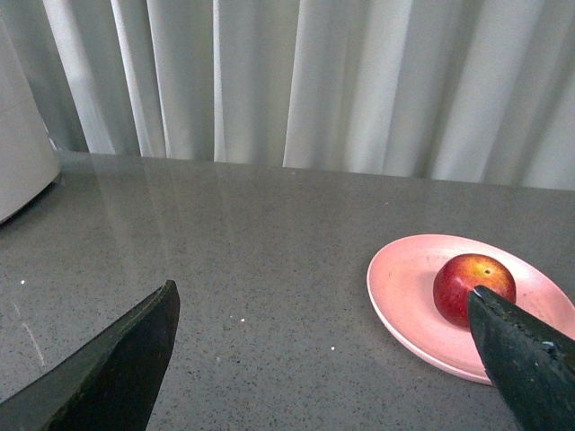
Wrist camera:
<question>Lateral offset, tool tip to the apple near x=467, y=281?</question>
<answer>From here, 0.18 metres right.</answer>
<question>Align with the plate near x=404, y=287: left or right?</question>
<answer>Easy: right.</answer>
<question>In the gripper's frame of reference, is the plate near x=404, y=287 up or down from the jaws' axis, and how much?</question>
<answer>Move 0.23 metres down.</answer>
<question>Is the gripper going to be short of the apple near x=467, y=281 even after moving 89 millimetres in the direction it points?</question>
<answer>Yes</answer>
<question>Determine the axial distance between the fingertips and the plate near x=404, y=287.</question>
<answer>Close to 0.27 metres.</answer>
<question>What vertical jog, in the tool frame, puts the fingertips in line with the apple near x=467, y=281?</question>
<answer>You'd move 0.17 metres down.</answer>
